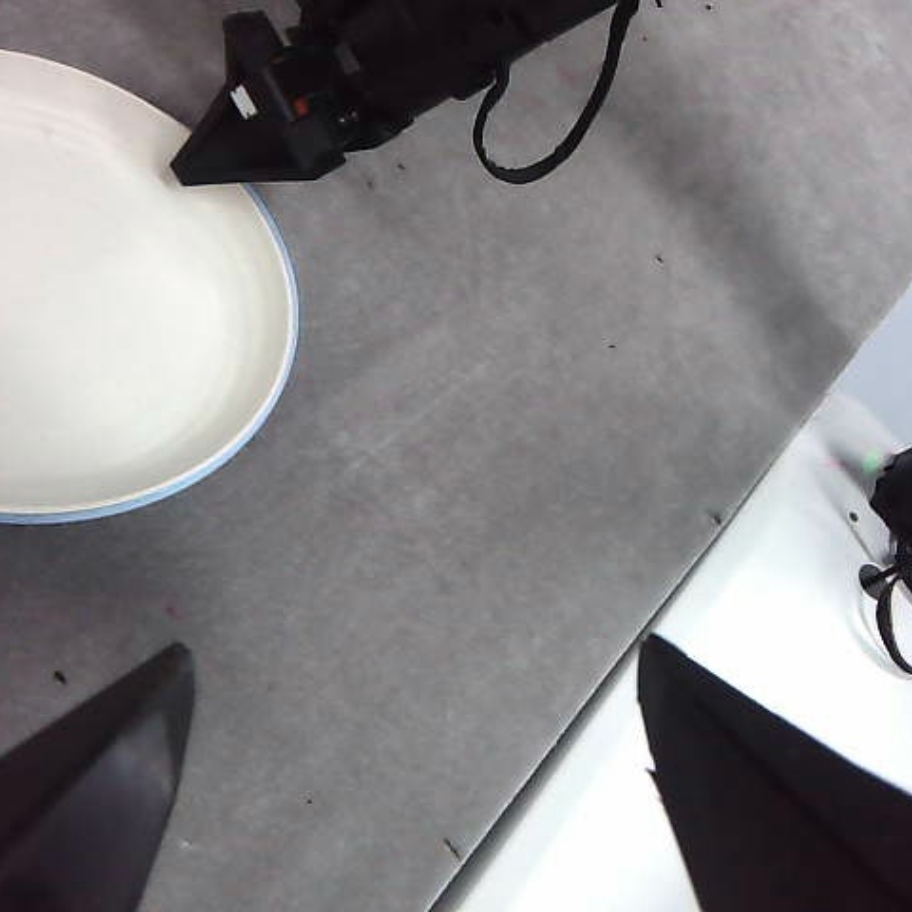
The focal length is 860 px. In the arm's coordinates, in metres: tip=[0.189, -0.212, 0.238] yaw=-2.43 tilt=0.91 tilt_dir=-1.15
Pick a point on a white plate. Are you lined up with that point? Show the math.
White plate: pixel (6, 285)
Spot straight below the gripper: (208, 823)
Gap right in the picture ~ -0.102 m
Gap up in the picture ~ 0.185 m
Picture right, in the arm's axes = (cos(yaw), sin(yaw)) = (cos(-2.43), sin(-2.43)) = (-0.757, -0.653)
Picture up, in the arm's axes = (-sin(yaw), cos(yaw)) = (0.653, -0.757)
Move = gap right * picture right + gap up * picture up = -0.102 * (-0.757, -0.653) + 0.185 * (0.653, -0.757) = (0.198, -0.073) m
New position = tip + move = (0.189, -0.212) + (0.198, -0.073) = (0.387, -0.285) m
Distance to move = sqrt(0.198**2 + (-0.073)**2) = 0.211 m
Lined up (within 0.02 m)? 0.211 >= 0.02, so no
